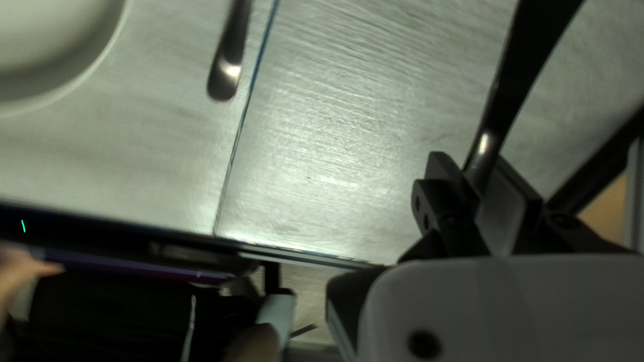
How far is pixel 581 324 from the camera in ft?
0.23

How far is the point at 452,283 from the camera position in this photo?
3.07 inches

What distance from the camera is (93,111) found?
25.9cm

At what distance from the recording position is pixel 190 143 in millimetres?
282

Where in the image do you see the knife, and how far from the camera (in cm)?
[516,73], 10.6 cm

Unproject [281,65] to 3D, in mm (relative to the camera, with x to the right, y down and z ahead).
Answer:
(-25, -79, 251)

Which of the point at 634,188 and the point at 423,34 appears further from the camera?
the point at 634,188

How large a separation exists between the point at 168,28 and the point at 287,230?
201mm

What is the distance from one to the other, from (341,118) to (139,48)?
0.15 m

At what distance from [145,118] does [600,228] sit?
1.498 feet

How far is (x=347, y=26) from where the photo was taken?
9.40 inches

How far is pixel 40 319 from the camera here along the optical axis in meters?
0.62

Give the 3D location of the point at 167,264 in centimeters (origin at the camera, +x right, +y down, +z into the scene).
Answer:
(-14.0, 8.0, 33.6)

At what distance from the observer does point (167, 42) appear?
0.772ft

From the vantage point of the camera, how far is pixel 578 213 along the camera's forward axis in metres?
0.35

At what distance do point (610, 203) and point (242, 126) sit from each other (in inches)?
13.99

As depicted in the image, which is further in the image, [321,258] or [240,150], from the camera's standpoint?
[321,258]

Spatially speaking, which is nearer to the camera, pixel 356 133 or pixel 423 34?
pixel 423 34
